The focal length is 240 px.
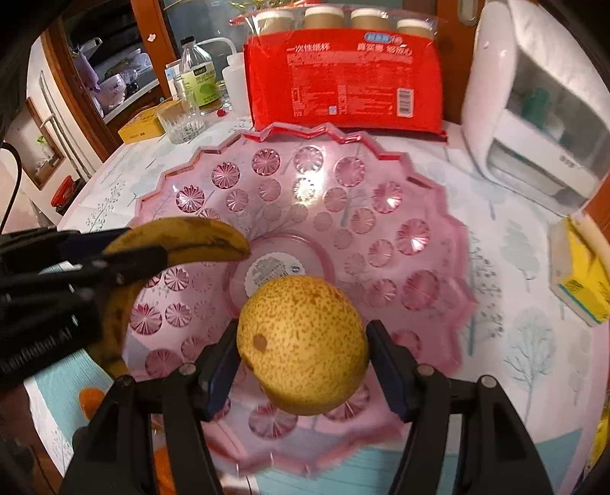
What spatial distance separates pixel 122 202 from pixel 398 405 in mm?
439

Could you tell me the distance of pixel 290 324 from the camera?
84 millimetres

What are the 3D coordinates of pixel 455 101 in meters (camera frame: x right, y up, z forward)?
(0.279, 0.300, 0.289)

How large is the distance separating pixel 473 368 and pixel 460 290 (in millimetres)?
95

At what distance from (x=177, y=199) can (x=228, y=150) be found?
72 millimetres

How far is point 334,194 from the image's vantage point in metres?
0.212

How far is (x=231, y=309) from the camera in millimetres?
190

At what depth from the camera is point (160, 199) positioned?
0.187m

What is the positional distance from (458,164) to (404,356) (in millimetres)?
310

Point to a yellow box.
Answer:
[580, 274]

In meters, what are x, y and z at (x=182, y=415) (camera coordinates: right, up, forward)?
(-0.037, -0.046, 0.051)

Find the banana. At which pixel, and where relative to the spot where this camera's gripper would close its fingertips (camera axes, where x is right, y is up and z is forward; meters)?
(183, 243), offset (-0.078, 0.048, 0.003)

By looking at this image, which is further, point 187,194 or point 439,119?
point 439,119

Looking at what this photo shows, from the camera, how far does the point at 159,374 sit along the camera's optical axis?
0.117 metres

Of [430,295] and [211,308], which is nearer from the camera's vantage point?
[430,295]

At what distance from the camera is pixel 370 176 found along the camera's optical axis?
192 mm

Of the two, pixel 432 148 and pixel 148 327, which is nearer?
pixel 148 327

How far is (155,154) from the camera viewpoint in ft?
1.153

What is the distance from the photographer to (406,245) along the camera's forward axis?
0.539ft
